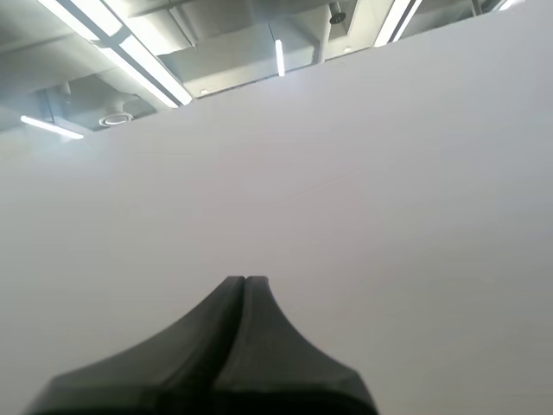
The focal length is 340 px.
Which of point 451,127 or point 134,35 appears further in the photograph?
point 134,35

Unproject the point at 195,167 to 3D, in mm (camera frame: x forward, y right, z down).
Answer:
(400, -104, -47)

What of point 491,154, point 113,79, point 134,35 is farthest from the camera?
point 113,79

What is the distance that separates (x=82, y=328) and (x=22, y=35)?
2.31 metres

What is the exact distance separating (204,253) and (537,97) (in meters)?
0.40

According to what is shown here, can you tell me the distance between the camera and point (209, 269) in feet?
1.28

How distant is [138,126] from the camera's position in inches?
16.21

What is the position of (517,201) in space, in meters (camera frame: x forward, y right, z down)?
(0.347, 0.244, -0.006)

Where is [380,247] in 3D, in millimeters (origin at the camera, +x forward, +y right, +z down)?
(378, 110, 46)

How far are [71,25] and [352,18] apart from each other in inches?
102.82

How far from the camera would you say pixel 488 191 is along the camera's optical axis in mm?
356

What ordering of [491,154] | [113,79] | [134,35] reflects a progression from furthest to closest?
[113,79]
[134,35]
[491,154]

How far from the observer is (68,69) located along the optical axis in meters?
2.34

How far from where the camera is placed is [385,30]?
2.77m

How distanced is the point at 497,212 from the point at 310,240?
0.20 metres

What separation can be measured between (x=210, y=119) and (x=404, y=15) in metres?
2.70

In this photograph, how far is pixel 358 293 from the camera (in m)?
0.38

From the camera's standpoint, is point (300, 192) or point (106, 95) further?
point (106, 95)

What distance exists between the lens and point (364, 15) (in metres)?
3.35

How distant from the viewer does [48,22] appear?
74.27 inches

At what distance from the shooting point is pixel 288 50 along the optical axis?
12.034 ft

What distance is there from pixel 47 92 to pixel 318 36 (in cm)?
263.5

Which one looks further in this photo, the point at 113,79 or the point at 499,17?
the point at 113,79
